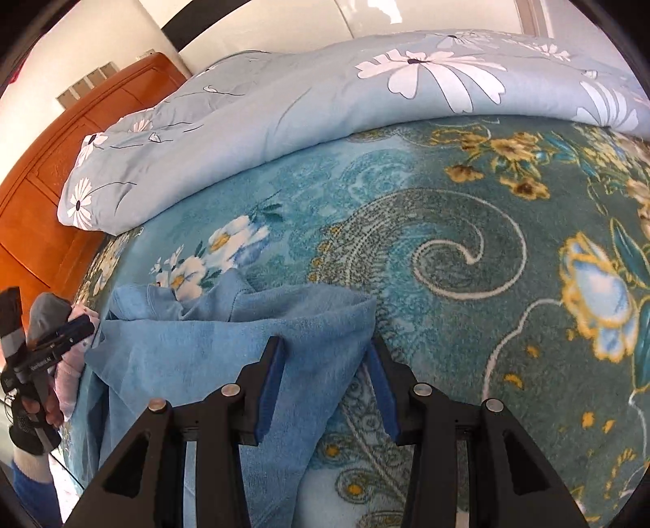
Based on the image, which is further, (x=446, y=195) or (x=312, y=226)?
(x=312, y=226)

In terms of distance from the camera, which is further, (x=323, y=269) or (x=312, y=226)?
(x=312, y=226)

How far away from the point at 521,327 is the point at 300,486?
0.482ft

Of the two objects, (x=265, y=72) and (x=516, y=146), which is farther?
(x=265, y=72)

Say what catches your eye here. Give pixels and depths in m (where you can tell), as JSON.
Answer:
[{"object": "blanket", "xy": [488, 284], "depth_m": 0.119}, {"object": "orange wooden headboard", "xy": [61, 171]}]

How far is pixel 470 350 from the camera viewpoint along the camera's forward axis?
10.7cm

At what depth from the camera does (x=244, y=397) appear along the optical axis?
7.4 cm

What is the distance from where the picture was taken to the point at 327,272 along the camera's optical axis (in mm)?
172

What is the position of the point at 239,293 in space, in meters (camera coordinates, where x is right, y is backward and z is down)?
(-0.059, -0.167, 0.010)

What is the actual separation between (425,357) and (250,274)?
15.2 centimetres

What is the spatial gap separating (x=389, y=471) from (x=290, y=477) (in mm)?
50

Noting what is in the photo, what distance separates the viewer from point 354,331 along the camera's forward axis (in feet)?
0.402

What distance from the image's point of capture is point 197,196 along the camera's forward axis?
0.376 metres

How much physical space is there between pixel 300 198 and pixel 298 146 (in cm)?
9.9

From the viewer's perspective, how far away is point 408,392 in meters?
0.076

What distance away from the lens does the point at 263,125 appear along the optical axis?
27.5 centimetres

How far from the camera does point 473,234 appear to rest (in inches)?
5.45

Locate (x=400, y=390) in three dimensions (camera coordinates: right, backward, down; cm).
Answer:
(2.7, -7.7, 3.8)
